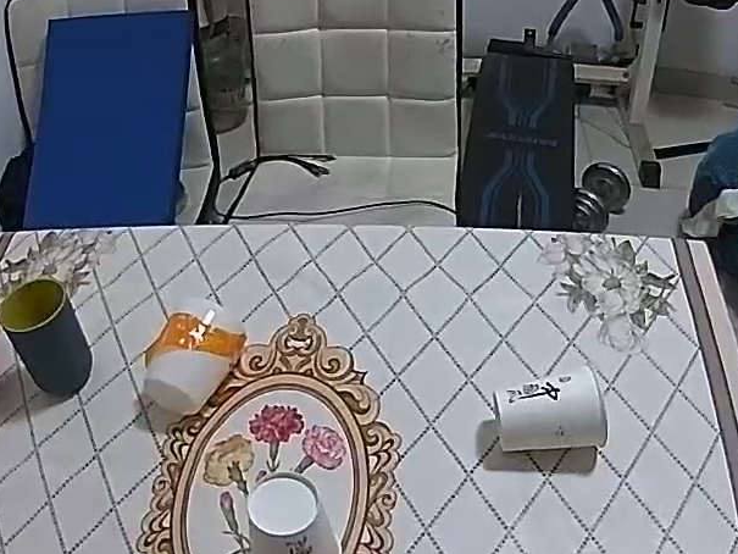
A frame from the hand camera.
Prompt: Should a rope on the orange-banded cup at pixel (190, 360) be pulled rightwards to centre it in the frame?
Response: Yes

Prompt: Between the orange-banded cup at pixel (190, 360) and the dark green cup at pixel (44, 321), which has the smaller pixel column number, counting from the image's left edge: the dark green cup at pixel (44, 321) or the orange-banded cup at pixel (190, 360)?
Response: The dark green cup

Prompt: A person stands opposite the camera, facing it. Is 'reach left from the dark green cup at pixel (44, 321)' the right advice for getting the white paper cup at pixel (286, 541)?
Response: Yes

Prompt: Which of the dark green cup at pixel (44, 321) or the white paper cup at pixel (286, 541) sits with a smaller gap to the image's upper border?
Response: The dark green cup

